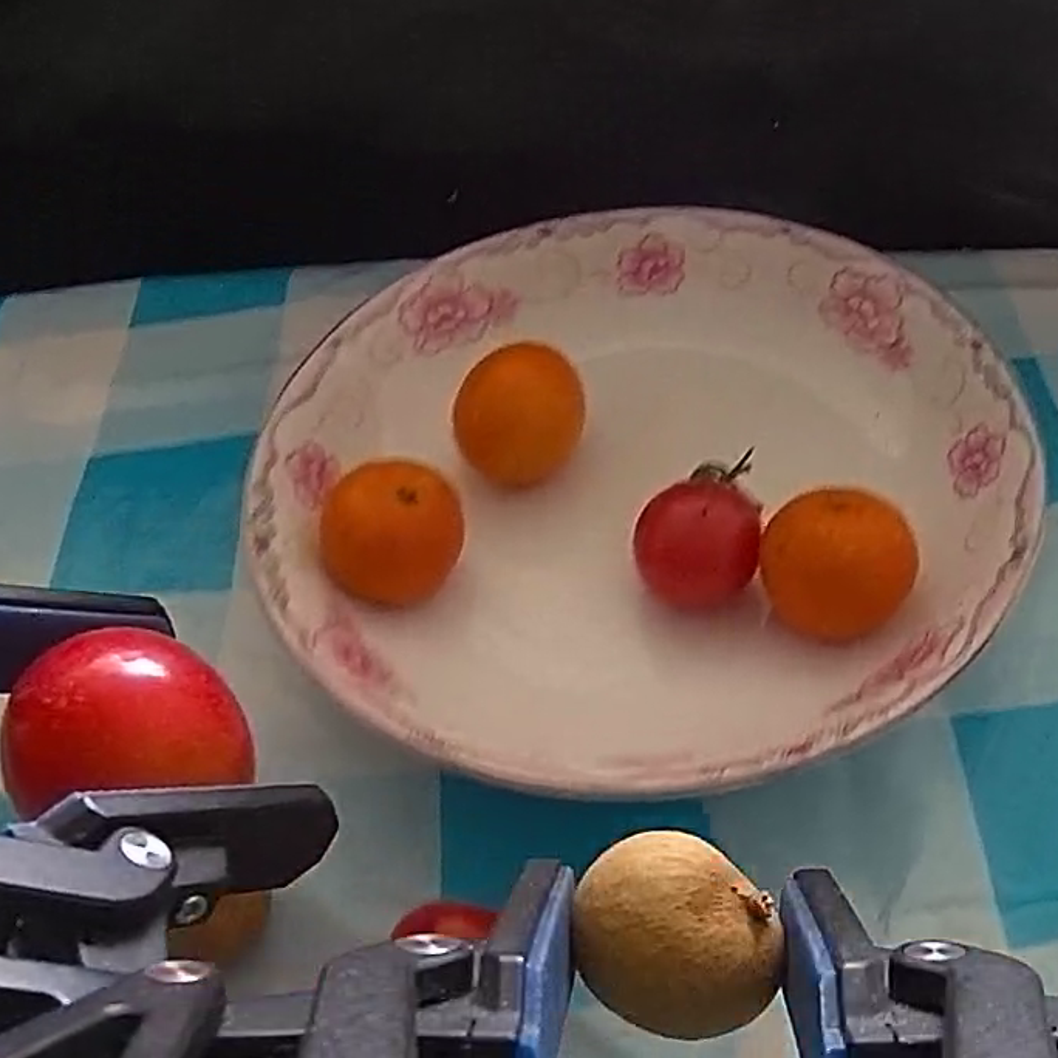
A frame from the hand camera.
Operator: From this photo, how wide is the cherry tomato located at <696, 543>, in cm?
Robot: 3.0 cm
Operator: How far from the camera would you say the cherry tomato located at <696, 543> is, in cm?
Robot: 24.6 cm
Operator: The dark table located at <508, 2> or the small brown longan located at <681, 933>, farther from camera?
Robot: The dark table
